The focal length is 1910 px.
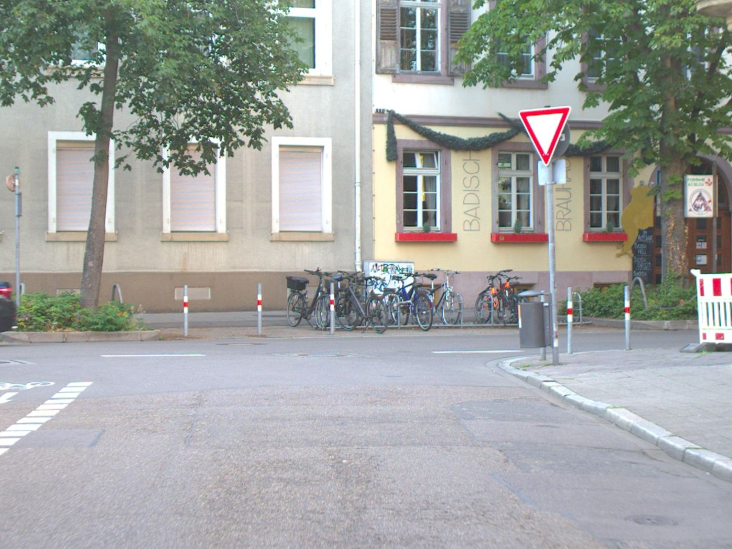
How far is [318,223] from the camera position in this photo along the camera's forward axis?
4236 centimetres

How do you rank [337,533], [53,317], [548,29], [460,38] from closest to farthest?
[337,533] → [53,317] → [548,29] → [460,38]

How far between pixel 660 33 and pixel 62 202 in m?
12.8

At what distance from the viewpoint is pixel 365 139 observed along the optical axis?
4268 cm

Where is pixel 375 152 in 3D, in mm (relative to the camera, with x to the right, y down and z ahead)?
(213, -2698, 42707)

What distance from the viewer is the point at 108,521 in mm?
10635

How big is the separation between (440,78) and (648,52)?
584 centimetres

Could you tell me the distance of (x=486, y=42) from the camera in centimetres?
4043

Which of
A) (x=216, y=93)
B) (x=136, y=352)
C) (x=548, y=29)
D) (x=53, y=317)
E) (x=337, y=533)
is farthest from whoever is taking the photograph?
(x=548, y=29)

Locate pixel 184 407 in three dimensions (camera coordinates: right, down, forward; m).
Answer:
(-1.75, 1.27, 18.36)

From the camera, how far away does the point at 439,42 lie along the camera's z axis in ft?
144

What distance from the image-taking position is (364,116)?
42.6 m

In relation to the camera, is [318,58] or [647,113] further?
[647,113]

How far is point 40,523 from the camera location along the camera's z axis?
34.7 feet

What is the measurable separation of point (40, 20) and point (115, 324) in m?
5.59

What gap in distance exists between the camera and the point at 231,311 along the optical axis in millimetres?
41075

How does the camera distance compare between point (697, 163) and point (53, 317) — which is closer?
point (53, 317)

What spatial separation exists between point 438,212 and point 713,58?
23.0 ft

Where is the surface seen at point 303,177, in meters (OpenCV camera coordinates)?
(-1.39, -2.13, 42.20)

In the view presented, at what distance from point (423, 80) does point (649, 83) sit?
572cm

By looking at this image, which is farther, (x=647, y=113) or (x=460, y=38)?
(x=460, y=38)

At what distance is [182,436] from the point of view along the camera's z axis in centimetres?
1551

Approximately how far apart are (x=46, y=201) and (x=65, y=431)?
24.1 meters
